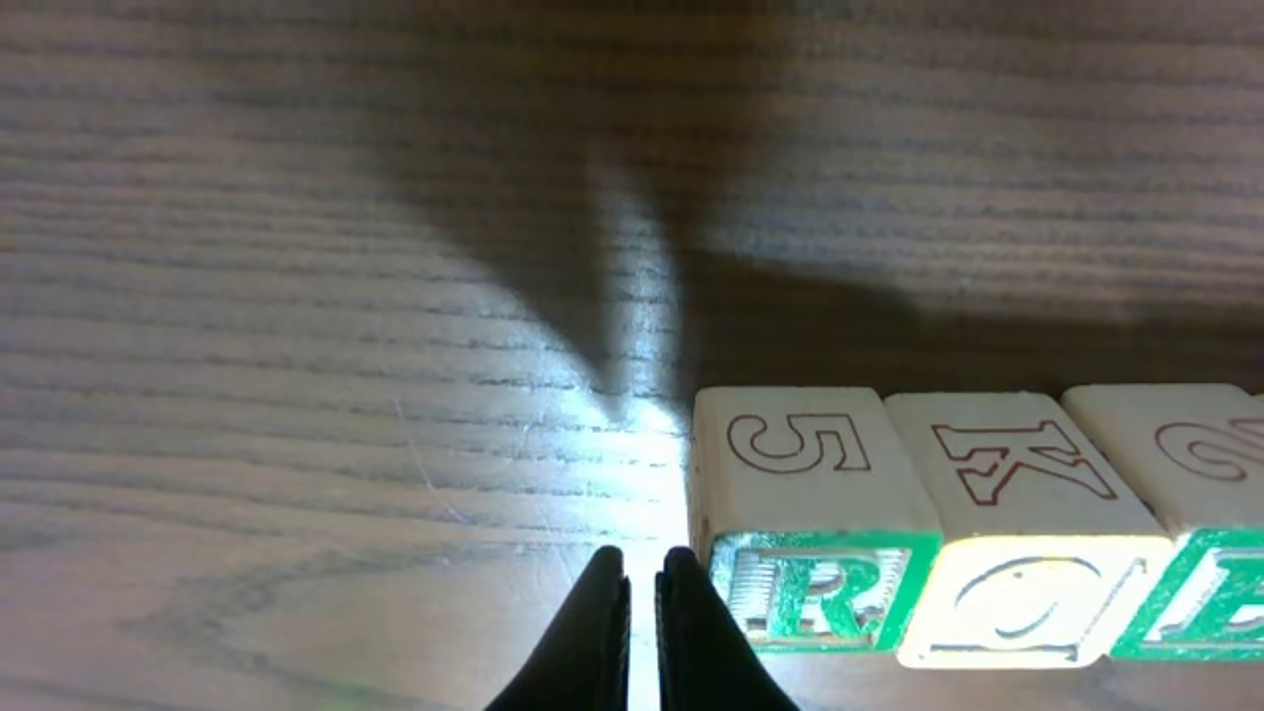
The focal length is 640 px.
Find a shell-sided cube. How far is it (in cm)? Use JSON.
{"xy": [1055, 552], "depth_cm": 8.0}
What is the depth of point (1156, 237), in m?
0.09
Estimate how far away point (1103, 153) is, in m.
0.08
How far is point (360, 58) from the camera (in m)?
0.08
